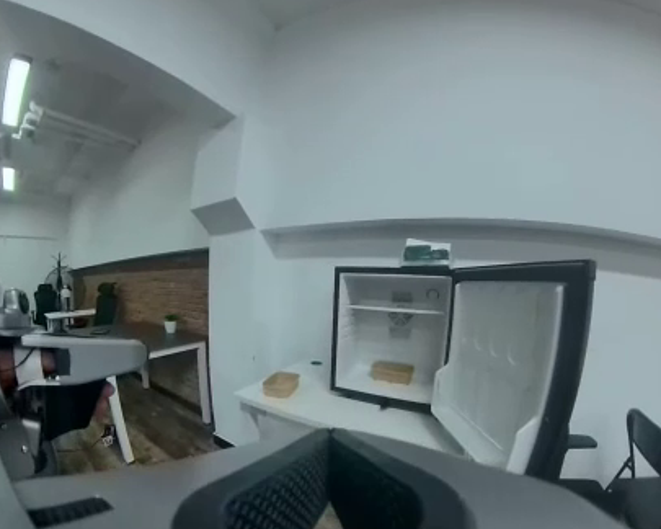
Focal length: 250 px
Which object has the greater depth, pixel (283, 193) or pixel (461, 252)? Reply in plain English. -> Pixel (283, 193) sits farther back.
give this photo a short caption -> open mini fridge in a white office
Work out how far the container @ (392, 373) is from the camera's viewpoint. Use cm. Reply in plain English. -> It's 86.5 cm away.
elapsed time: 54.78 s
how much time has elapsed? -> 54.78 seconds have elapsed.
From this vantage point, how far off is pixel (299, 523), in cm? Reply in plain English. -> Estimated at 6.0 cm.
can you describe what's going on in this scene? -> a gripper's view shows a small fridge with its door wide open on a white table, with one tan container inside and another on the table beside it. to the left there's a room with desks, a small potted plant and a brick-patterned wall. the rest of the walls are plain white.
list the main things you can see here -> mini fridge, tan containers, white table, desk, potted plant, chairs, ceiling lights, gripper
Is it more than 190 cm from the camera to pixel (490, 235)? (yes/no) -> no
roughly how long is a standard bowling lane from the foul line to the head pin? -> it's 60 feet, or about 18.3 metres.
